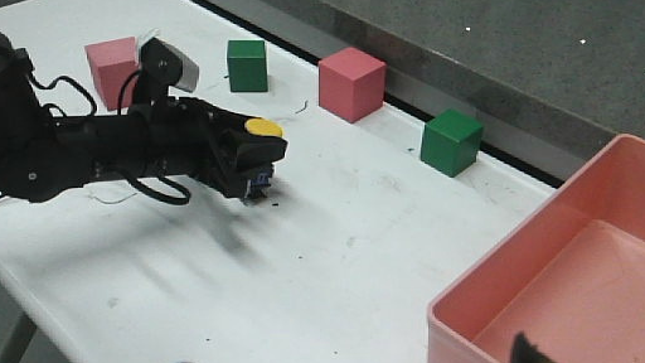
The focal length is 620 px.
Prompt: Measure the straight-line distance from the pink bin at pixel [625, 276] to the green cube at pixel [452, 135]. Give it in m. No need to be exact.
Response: approximately 0.22 meters

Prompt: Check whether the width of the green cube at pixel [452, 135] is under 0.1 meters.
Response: yes

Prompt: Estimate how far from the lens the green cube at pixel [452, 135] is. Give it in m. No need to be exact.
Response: approximately 0.67 meters

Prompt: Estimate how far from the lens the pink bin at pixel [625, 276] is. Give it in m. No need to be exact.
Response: approximately 0.59 meters

